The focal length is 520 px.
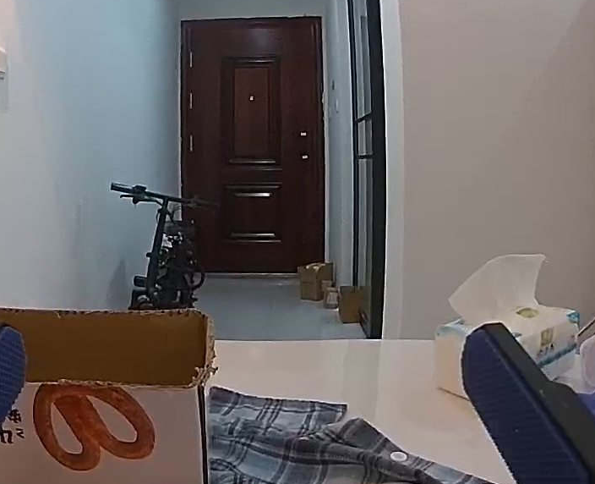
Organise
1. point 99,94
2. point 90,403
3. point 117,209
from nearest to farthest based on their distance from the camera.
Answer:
point 90,403 < point 99,94 < point 117,209

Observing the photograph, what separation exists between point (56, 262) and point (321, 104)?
290.9 cm

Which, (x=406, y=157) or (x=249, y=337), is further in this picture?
(x=249, y=337)

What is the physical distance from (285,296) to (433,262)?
2153mm

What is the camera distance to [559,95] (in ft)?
5.31

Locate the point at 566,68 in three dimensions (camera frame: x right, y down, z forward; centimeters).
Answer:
(98.0, -58.0, 160.7)

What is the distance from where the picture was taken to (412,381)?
0.51 meters

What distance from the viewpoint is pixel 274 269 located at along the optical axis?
4392 mm

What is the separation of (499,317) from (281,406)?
217 mm

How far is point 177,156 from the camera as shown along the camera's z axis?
4.11m

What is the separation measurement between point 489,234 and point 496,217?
6.1 centimetres

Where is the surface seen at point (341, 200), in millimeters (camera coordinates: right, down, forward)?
(322, -299, 3754)

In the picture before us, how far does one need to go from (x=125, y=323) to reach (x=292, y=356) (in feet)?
0.85

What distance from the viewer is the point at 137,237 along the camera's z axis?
3008mm

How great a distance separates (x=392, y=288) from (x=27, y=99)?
143.5cm

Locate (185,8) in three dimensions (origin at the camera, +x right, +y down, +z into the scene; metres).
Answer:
(-0.928, -1.961, 4.009)

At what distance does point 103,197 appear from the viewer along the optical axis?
239.2 cm

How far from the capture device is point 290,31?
13.537 ft

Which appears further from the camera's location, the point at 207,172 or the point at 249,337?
the point at 207,172

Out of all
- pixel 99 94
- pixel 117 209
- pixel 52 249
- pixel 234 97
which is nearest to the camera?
pixel 52 249

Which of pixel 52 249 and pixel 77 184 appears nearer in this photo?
pixel 52 249

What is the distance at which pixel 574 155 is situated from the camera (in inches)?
64.99

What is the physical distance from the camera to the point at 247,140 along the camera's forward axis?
13.919ft
